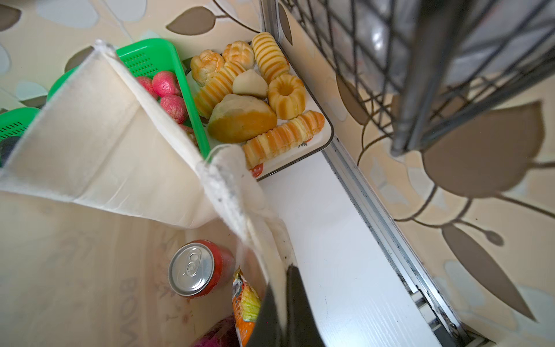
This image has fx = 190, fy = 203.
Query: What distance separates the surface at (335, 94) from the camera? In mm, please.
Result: Approx. 398 mm
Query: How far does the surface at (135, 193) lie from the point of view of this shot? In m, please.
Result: Approx. 0.151 m
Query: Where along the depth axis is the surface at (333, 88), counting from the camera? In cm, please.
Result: Approx. 39.7 cm
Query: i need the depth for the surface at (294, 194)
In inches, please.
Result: Approx. 14.8 in
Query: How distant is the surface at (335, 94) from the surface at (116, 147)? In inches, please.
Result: Approx. 14.5 in
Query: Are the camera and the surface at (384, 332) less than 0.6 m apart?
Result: Yes
